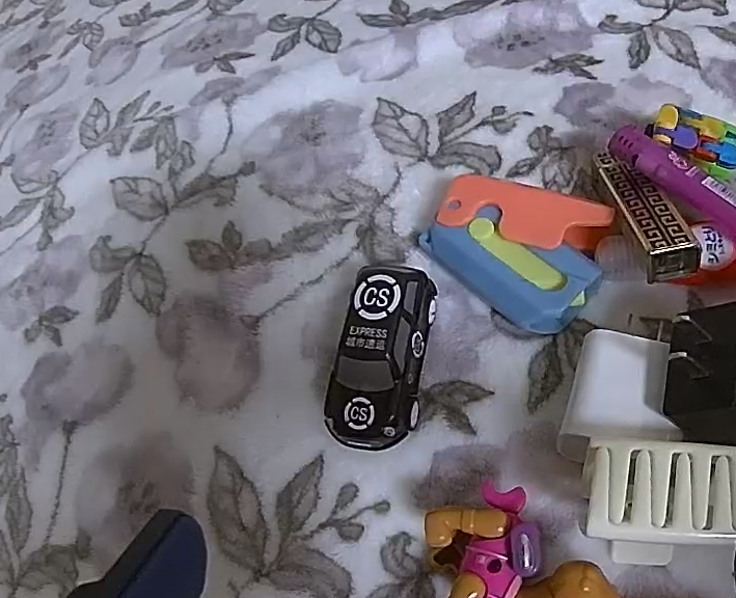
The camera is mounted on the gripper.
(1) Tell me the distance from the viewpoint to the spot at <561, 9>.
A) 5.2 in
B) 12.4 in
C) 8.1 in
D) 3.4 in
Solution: B)
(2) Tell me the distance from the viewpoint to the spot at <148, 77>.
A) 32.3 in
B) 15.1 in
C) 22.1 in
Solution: B)
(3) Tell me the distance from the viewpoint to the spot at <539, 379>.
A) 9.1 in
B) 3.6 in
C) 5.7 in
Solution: A)
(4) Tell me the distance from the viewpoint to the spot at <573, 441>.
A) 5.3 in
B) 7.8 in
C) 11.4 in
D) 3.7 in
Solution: B)
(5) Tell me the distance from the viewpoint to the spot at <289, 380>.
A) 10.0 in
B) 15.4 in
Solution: A)
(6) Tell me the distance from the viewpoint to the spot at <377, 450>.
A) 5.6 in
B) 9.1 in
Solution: B)
